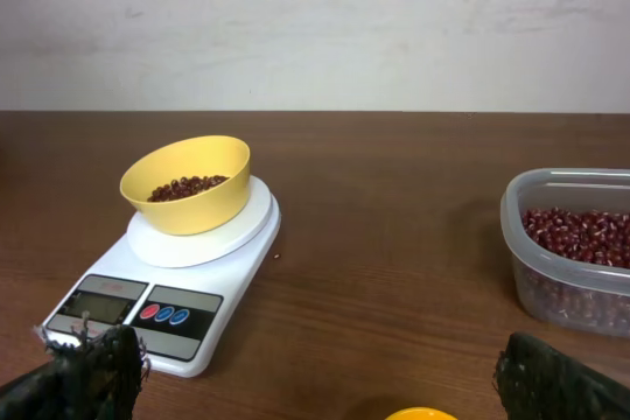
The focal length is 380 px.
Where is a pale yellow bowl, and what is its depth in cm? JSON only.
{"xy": [212, 155], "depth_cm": 39.4}
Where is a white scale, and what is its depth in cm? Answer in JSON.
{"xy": [162, 286], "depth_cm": 31.6}
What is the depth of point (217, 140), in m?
0.39
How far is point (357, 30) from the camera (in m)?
0.55
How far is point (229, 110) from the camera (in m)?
0.69
